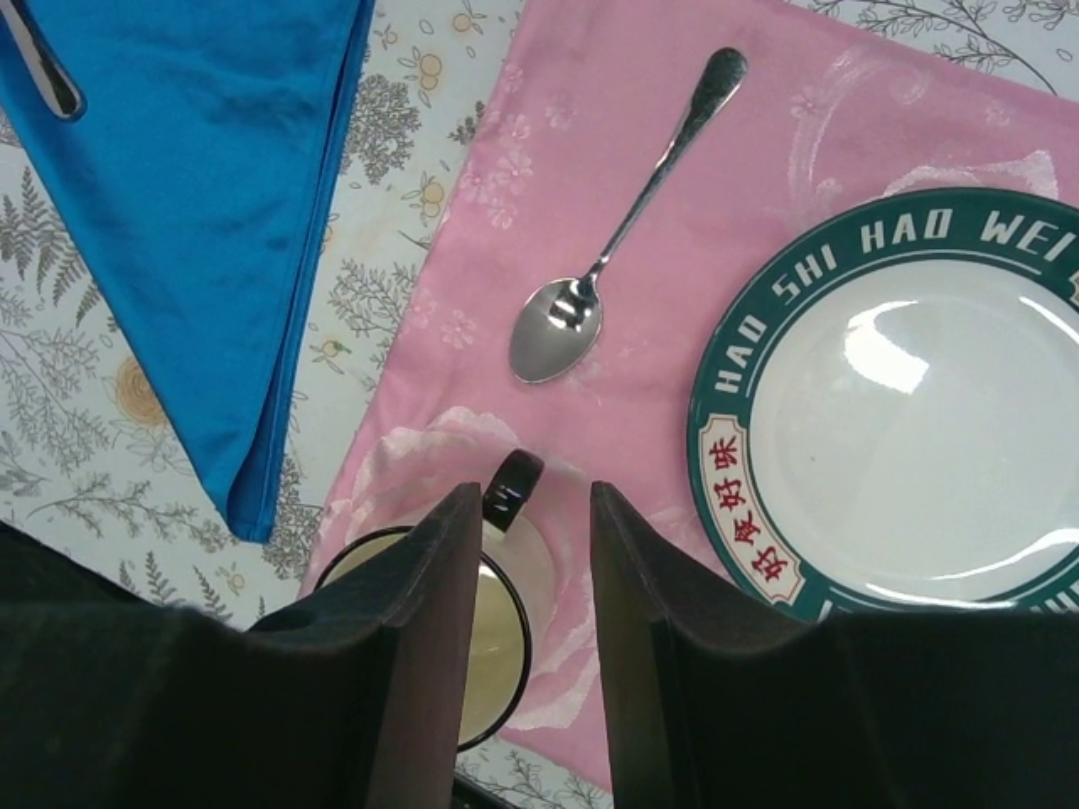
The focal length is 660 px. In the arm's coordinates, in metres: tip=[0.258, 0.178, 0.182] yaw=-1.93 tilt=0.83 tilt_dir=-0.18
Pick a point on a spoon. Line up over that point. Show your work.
Spoon: pixel (557, 329)
Spot straight below the gripper: (607, 433)
Gap right in the picture ≈ -0.021 m
Gap up in the picture ≈ 0.048 m
Picture right, in the arm's axes = (cos(yaw), sin(yaw)) = (cos(-1.93), sin(-1.93)) = (-0.352, -0.936)
Picture up, in the arm's axes = (-sin(yaw), cos(yaw)) = (0.936, -0.352)
Move = gap right × picture right + gap up × picture up = -0.021 × (-0.352, -0.936) + 0.048 × (0.936, -0.352) = (0.052, 0.003) m
Goal = tip + move = (0.258, 0.178) + (0.052, 0.003) = (0.310, 0.181) m
Distance to move = √(0.052² + 0.003²) = 0.052 m
Lined up to begin with (within 0.02 m)? 0.052 ≥ 0.02, so no
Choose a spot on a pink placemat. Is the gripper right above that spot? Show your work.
Pink placemat: pixel (845, 118)
Spot straight below the gripper: (607, 433)
Gap right in the picture ≈ 0.101 m
Gap up in the picture ≈ 0.135 m
Picture right, in the arm's axes = (cos(yaw), sin(yaw)) = (cos(-1.93), sin(-1.93)) = (-0.352, -0.936)
Picture up, in the arm's axes = (-sin(yaw), cos(yaw)) = (0.936, -0.352)
Move = gap right × picture right + gap up × picture up = 0.101 × (-0.352, -0.936) + 0.135 × (0.936, -0.352) = (0.091, -0.142) m
Goal = tip + move = (0.258, 0.178) + (0.091, -0.142) = (0.349, 0.036) m
Distance to move = √(0.091² + (-0.142)²) = 0.169 m
Lined up (within 0.02 m)? 0.169 ≥ 0.02, so no
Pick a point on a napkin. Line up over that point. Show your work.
Napkin: pixel (189, 184)
Spot straight below the gripper: (607, 433)
Gap right in the picture ≈ -0.217 m
Gap up in the picture ≈ 0.127 m
Picture right, in the arm's axes = (cos(yaw), sin(yaw)) = (cos(-1.93), sin(-1.93)) = (-0.352, -0.936)
Picture up, in the arm's axes = (-sin(yaw), cos(yaw)) = (0.936, -0.352)
Move = gap right × picture right + gap up × picture up = -0.217 × (-0.352, -0.936) + 0.127 × (0.936, -0.352) = (0.195, 0.158) m
Goal = tip + move = (0.258, 0.178) + (0.195, 0.158) = (0.453, 0.336) m
Distance to move = √(0.195² + 0.158²) = 0.251 m
Lined up to begin with (within 0.02 m)? 0.251 ≥ 0.02, so no
